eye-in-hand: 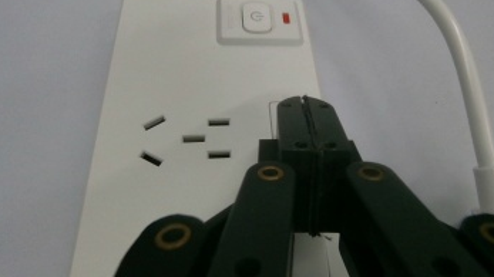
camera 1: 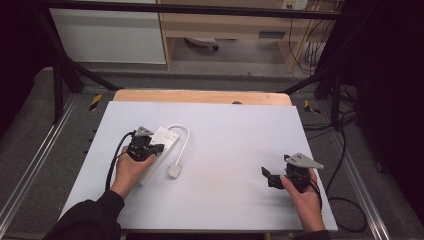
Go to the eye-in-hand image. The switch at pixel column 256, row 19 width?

1.3 centimeters

